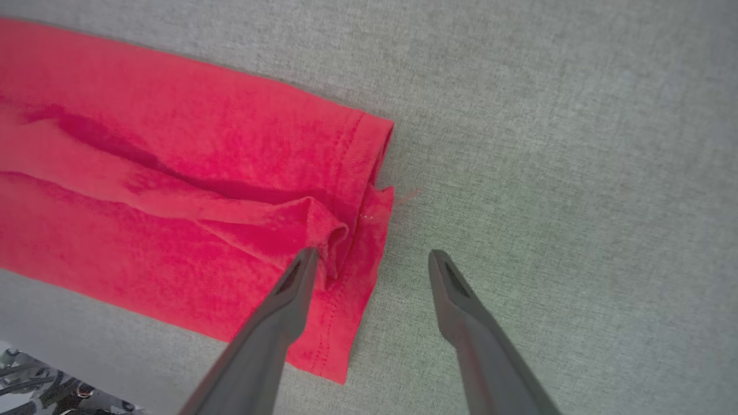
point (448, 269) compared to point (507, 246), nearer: Point (448, 269)
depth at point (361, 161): 12cm
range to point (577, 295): 13cm
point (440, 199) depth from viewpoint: 13cm
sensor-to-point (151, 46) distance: 13cm
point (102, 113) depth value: 13cm
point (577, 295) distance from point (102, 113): 24cm
